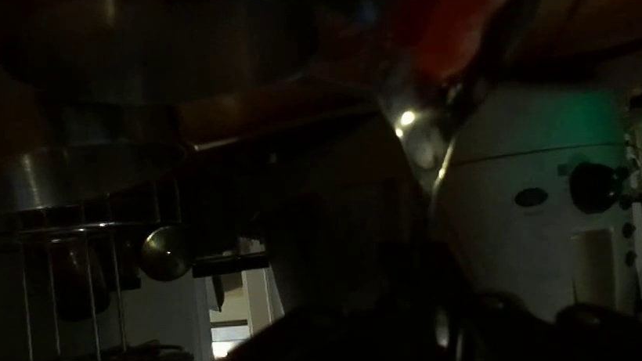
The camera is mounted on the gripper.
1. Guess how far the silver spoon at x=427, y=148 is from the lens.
13.3 cm
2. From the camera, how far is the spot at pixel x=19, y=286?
47.9 cm
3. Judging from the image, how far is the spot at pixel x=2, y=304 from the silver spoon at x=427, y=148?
44.6 cm
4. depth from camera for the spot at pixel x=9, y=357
45.4 cm
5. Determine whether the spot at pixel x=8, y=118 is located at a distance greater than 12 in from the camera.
no
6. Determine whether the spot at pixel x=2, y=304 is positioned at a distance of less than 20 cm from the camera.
no
